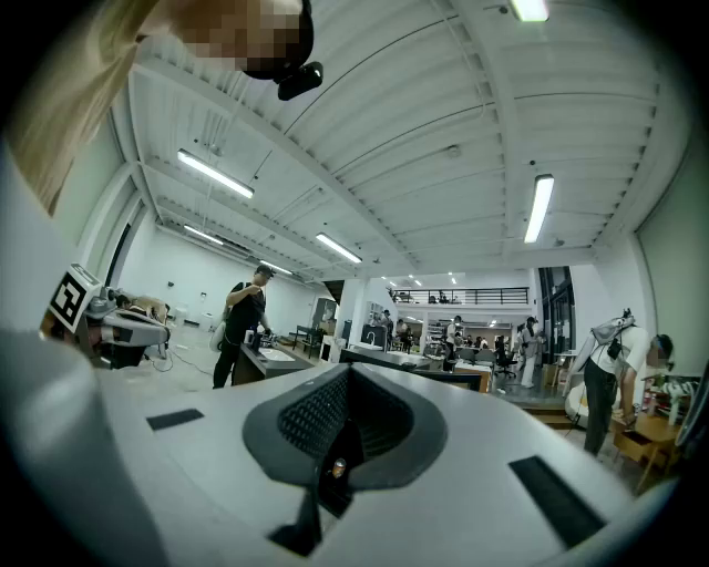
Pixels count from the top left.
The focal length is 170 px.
[request] What depth would a depth sensor at the camera report for the spot at (x=445, y=196)? In m, please.
[reply] 1.85 m
[request] Find the depth of the spot at (x=253, y=372). In m, please.
[reply] 1.42 m
[request] What's the camera's distance to the spot at (x=495, y=163)? In m, please.
[reply] 1.20 m
[request] how far is the spot at (x=290, y=191) from the spot at (x=495, y=163) in real life
In m, please.
[reply] 2.67 m
